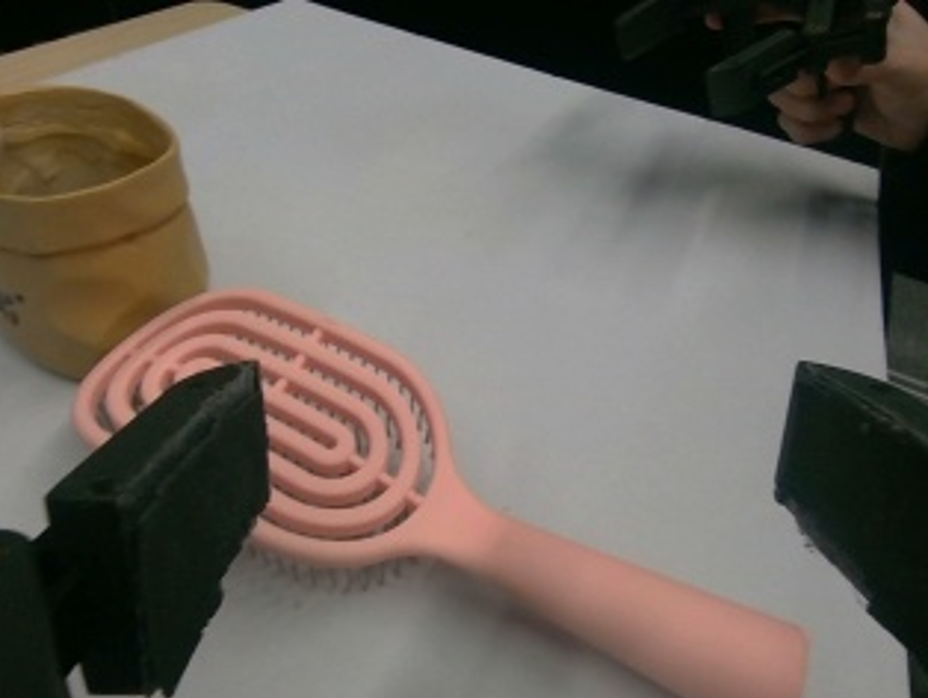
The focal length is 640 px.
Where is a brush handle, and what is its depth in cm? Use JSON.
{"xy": [713, 649], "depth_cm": 15.7}
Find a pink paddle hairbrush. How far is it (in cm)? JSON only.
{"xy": [373, 504], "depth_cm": 18.0}
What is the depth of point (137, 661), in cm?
6.5
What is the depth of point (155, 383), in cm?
19.3
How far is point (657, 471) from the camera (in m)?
0.240
